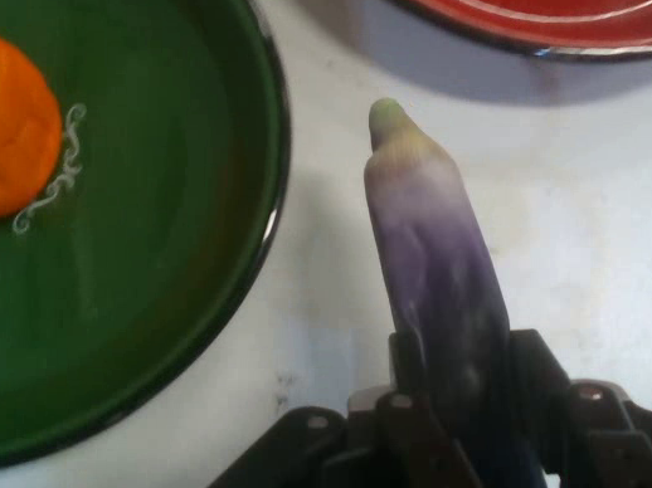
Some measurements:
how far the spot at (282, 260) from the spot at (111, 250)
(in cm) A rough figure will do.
6 cm

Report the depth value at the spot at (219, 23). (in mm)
281 mm

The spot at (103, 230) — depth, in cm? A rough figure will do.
27 cm

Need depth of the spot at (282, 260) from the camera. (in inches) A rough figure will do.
11 in

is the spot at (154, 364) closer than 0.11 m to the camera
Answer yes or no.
No

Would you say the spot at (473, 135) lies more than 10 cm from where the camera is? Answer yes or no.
Yes

